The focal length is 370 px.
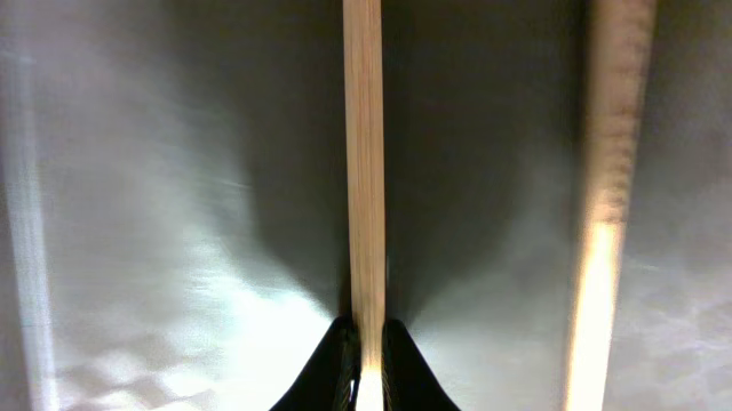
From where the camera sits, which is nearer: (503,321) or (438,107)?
(438,107)

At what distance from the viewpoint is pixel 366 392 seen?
3.81 inches

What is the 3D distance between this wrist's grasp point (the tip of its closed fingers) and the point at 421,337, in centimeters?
1.5

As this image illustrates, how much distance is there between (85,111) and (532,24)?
0.08 metres

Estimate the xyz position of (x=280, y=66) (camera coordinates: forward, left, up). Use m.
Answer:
(0.067, 0.016, 0.025)

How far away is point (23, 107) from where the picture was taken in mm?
70

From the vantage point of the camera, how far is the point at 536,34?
0.211 feet

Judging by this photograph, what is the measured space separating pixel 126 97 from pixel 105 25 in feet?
0.04

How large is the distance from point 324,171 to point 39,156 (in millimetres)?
57

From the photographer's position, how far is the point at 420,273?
0.09 meters

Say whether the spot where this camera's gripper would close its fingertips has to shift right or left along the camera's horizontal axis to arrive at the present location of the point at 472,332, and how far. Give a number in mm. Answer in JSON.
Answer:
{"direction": "right", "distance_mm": 28}

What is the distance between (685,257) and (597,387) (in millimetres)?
45

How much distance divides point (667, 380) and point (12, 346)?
0.585 feet

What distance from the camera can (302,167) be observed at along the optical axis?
75mm

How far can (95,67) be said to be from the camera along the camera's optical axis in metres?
0.07

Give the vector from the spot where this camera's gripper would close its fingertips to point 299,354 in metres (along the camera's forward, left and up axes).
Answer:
(0.000, 0.017, -0.005)

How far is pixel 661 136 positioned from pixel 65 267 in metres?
0.13

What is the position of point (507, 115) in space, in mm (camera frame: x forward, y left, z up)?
(70, -26, 17)

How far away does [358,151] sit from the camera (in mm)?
74

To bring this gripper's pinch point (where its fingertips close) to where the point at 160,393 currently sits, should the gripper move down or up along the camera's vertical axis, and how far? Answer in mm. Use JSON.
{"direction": "down", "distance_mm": 18}

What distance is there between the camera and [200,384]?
0.330 ft

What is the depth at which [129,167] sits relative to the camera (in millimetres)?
75

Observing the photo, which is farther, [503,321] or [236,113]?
[503,321]

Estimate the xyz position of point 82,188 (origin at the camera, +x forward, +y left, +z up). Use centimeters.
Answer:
(7.7, 6.0, 0.4)

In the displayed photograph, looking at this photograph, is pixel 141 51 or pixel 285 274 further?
pixel 285 274
